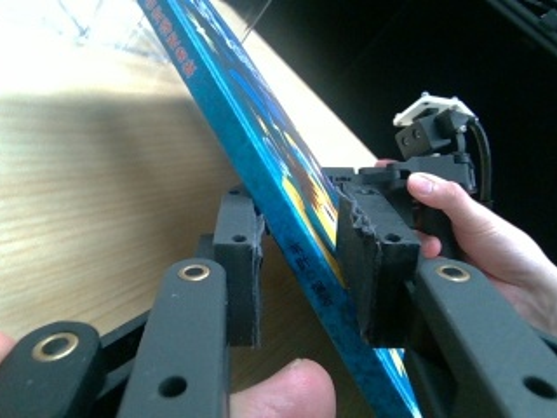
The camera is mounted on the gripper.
camera-to-spot at x=528, y=288 distance (m): 0.304
book position in the image: x=275, y=183
the spot at x=295, y=23 observed depth (m): 1.377
